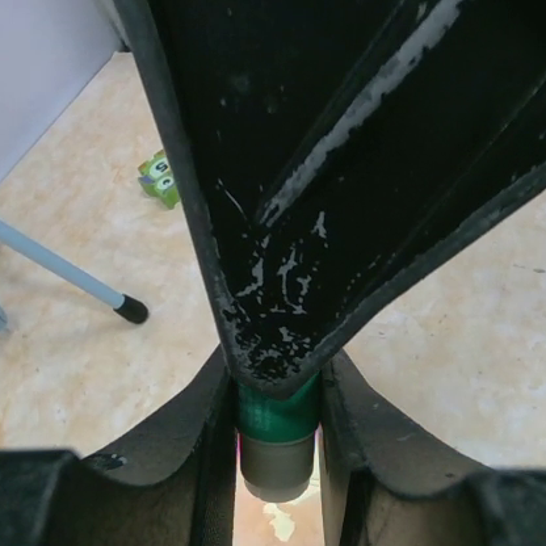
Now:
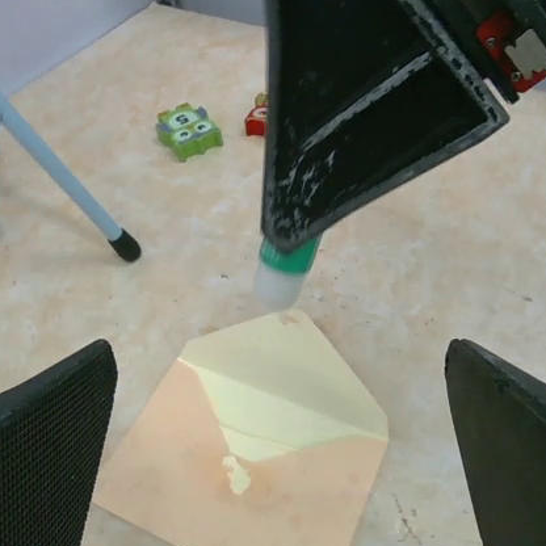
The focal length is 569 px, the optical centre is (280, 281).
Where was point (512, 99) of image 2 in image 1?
moved
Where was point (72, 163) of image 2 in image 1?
[69, 236]
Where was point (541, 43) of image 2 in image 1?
moved
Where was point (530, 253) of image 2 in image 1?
[534, 221]
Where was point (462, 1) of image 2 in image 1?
moved
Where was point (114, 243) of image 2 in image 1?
[120, 310]
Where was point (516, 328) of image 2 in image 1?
[534, 305]
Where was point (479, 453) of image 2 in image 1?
on the gripper
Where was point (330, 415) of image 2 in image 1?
hidden
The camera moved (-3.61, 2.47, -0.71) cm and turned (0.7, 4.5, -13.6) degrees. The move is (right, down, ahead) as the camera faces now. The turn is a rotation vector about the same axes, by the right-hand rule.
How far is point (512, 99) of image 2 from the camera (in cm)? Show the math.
In image 1: it moved, so can't triangulate
Depth ~ 13.2 cm
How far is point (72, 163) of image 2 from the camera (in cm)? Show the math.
In image 1: (69, 236)
Lens distortion: small
Corrected for the turn = (69, 236) rotated by (-0.7, -4.5, 13.6) degrees = (34, 186)
Parallax in x = 34 - 72 = -38 px
Pixels from centre = 34 - 280 = -246 px
Depth = (focal length * move right - pixels from centre * move ahead) / parallax = (569 * (-3.61) - (-246) * (-0.71)) / (-38) = (-2054.09 - 174.66) / (-38) = -2228.75 / (-38) = 58.7 cm
